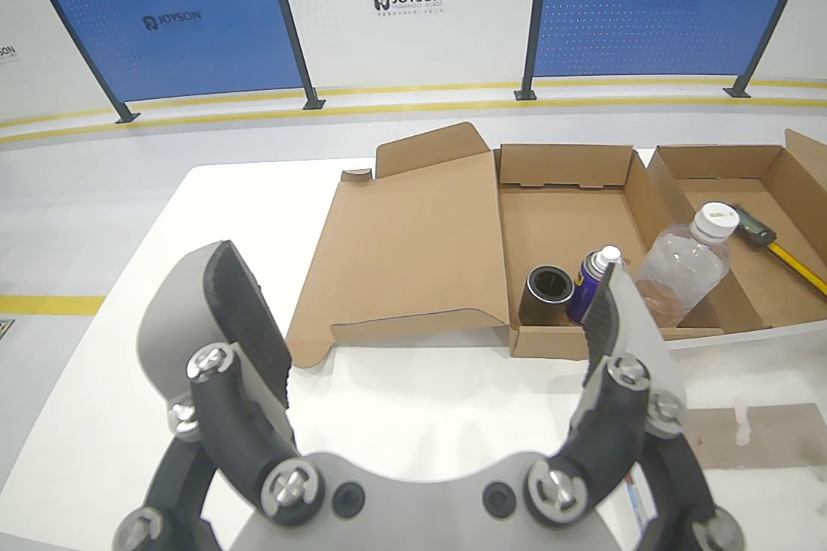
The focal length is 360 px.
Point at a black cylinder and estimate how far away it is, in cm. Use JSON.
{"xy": [548, 287], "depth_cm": 40.6}
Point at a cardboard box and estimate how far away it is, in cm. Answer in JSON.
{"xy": [806, 190], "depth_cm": 49.4}
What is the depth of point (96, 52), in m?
2.320
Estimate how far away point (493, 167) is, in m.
0.535
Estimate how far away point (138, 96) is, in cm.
258.1
